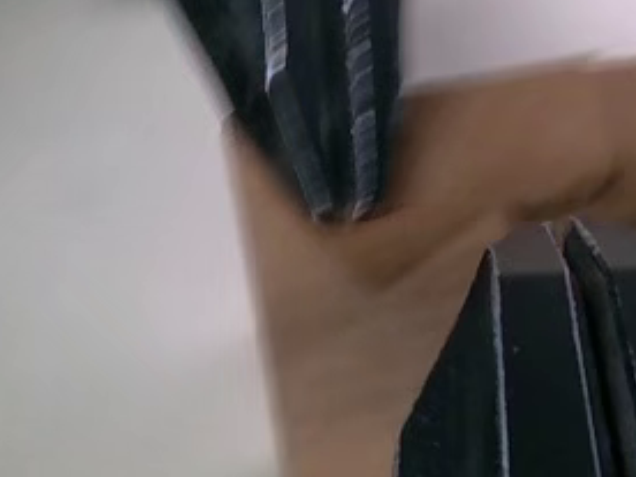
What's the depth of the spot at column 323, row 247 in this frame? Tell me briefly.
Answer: Somewhere near 4.9 in.
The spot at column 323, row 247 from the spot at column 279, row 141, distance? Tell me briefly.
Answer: Somewhere around 0.8 in.
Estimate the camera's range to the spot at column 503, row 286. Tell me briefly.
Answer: 3.1 in.
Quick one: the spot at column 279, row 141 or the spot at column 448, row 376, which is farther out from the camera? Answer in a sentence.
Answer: The spot at column 279, row 141, it's more distant.
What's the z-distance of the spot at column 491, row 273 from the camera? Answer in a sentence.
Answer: That's 3.2 in.
